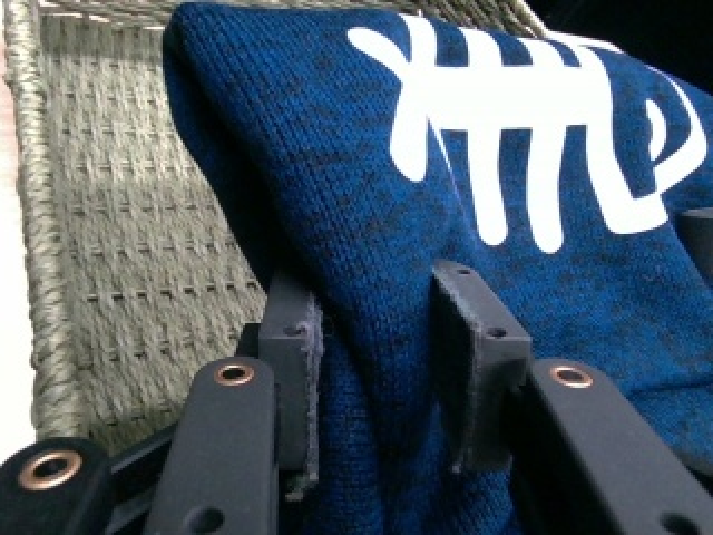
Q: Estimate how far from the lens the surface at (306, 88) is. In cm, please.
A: It's roughly 8.9 centimeters from the lens.
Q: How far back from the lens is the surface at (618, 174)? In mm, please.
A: Close to 166 millimeters.
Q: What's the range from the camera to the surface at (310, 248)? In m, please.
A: Estimated at 0.087 meters.
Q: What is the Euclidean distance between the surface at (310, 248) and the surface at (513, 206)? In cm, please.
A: roughly 8.1 centimeters
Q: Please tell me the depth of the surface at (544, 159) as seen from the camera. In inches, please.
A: Its depth is about 6.1 inches.
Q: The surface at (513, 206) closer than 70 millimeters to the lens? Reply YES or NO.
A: NO
